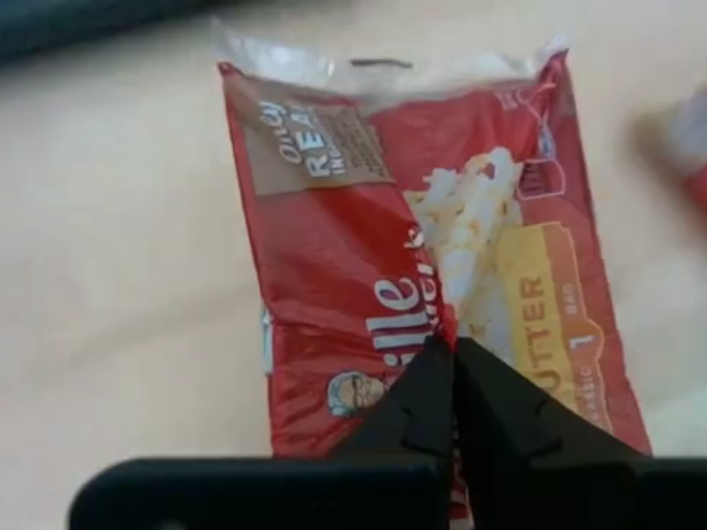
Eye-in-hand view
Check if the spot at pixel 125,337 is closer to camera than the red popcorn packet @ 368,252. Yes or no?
No.
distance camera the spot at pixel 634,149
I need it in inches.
Close to 7.3 inches.
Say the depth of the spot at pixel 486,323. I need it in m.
0.111 meters or so.
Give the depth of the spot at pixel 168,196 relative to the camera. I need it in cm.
It's 19.0 centimeters away.
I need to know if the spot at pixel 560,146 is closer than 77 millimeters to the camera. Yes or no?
No.
